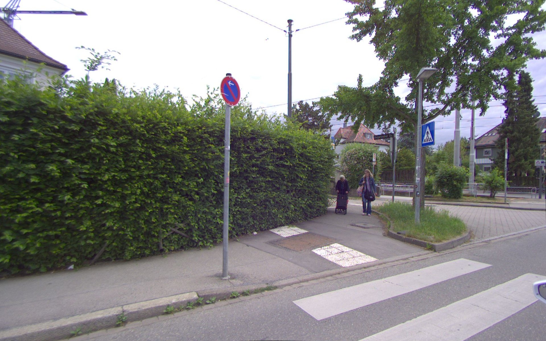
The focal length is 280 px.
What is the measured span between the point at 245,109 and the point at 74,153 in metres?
3.56

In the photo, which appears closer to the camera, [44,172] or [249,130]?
[44,172]

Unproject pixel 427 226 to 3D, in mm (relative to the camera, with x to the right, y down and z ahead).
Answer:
(3726, 1270, 6843)

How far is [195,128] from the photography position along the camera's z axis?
553 centimetres

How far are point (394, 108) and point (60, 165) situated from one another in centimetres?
992

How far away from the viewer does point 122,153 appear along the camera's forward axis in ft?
15.3

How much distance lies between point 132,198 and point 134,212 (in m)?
0.23

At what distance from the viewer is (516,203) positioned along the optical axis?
15.2 meters

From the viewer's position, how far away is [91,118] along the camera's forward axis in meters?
4.36

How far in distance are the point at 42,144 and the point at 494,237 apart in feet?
31.9

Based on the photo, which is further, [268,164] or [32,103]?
[268,164]

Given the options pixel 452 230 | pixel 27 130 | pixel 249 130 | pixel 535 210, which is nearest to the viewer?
pixel 27 130

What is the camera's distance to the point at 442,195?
1842 centimetres

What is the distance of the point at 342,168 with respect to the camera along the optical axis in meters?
21.4

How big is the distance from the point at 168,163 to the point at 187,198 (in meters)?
0.77

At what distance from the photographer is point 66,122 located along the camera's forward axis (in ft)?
14.2

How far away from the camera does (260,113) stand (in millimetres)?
7796

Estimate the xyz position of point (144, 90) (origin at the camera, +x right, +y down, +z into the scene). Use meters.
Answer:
(-2.36, -1.43, 5.06)

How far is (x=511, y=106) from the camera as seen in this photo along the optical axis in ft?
116

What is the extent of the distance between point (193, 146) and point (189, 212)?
3.98ft

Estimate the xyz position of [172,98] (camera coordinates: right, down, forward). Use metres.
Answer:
(-1.94, -1.34, 5.31)

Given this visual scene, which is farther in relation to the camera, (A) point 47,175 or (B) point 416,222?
(B) point 416,222

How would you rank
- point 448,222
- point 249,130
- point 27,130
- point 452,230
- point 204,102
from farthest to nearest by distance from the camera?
point 448,222 > point 452,230 > point 249,130 > point 204,102 > point 27,130
